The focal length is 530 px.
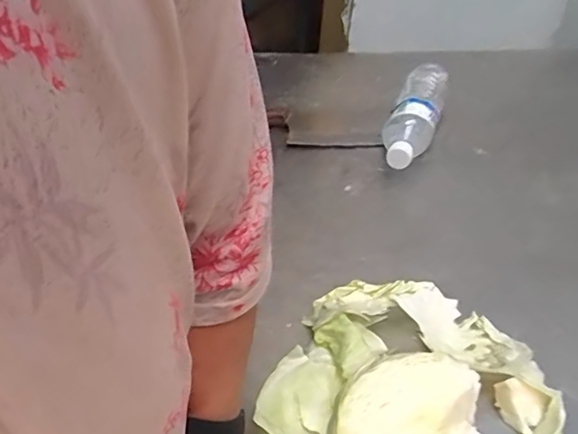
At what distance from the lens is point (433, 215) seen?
26.37 inches

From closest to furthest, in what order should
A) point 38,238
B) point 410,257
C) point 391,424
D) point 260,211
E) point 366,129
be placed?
point 38,238 < point 260,211 < point 391,424 < point 410,257 < point 366,129

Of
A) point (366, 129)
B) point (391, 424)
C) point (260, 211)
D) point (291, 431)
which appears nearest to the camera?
point (260, 211)

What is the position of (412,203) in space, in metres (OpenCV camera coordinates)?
(0.149, -0.015, 0.681)

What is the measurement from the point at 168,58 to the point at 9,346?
4.24 inches

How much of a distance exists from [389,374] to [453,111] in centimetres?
57.9

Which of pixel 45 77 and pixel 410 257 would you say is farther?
pixel 410 257

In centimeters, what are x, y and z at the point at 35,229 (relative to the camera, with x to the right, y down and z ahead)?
(-6.9, 0.3, 13.9)

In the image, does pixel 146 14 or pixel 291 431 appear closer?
pixel 146 14

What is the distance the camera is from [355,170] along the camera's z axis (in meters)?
0.748

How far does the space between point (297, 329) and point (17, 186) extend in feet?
1.406

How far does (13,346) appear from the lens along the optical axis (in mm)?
133

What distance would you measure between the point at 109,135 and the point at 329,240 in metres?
0.486

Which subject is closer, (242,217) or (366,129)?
(242,217)

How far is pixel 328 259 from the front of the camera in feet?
1.992

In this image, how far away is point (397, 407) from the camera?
38.2 centimetres

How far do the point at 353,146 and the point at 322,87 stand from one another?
176 mm

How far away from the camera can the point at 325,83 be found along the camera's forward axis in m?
0.929

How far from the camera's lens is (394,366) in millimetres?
394

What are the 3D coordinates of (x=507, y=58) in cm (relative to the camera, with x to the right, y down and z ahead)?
(40.8, -29.7, 108.9)

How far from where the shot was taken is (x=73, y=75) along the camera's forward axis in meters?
0.147

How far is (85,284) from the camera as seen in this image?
0.509 ft

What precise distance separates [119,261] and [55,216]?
3.0cm
